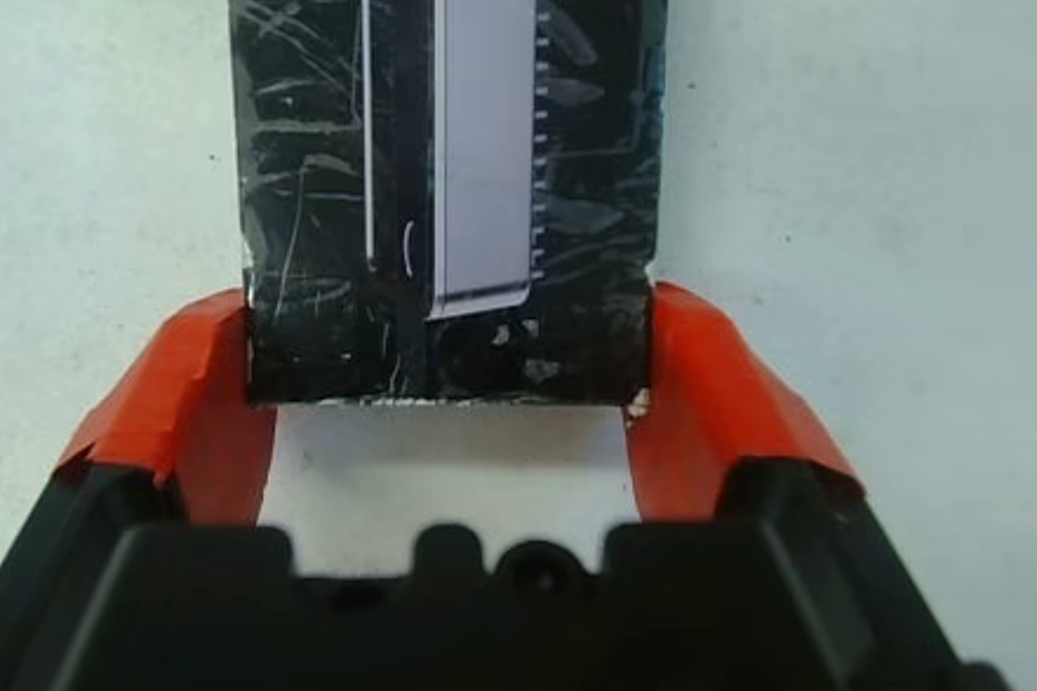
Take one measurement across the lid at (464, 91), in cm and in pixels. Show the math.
Physical size: about 5.8 cm
Endpoints: (236, 91), (661, 91)
Size in the image = 661 - 236 = 425 px
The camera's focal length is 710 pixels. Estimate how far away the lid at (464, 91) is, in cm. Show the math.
Depth = focal length * physical size / size in the image = 710 * 5.8 / 425 = 9.7 cm
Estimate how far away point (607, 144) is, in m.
0.10
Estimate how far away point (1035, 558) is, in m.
0.13
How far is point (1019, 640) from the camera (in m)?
0.13
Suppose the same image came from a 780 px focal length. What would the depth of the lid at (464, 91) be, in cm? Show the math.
Depth = focal length * physical size / size in the image = 780 * 5.8 / 425 = 10.6 cm
